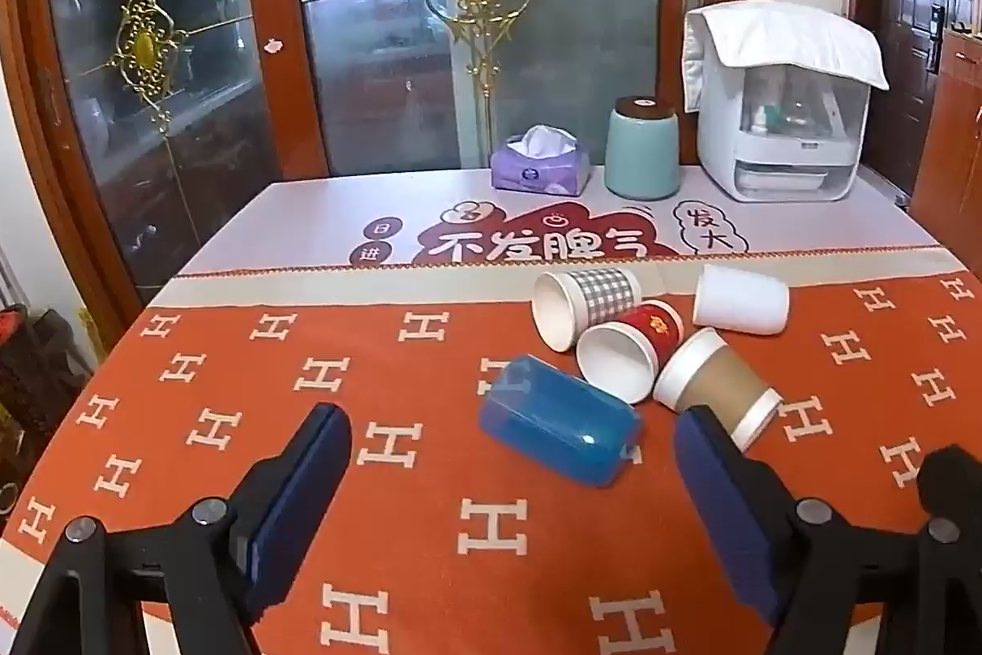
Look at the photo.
Poking the teal canister so it moves toward the image's vertical centre line: left or right side? Answer: right
If a banner gradually covered the image from the bottom up, which of the cup or the teal canister would be hidden first? Answer: the cup
Which thirds line could the teal canister reach without crossing the centre of the frame: right or left? Answer: right
If y grows downward from the top of the photo, does the cup have a smaller y than the teal canister? Answer: no
Would an on-camera flash light the cup less strongly than the teal canister? Answer: no
Does `assert z(the teal canister) >= z(the cup)` pass, with z the distance along the camera's optical axis? Answer: yes
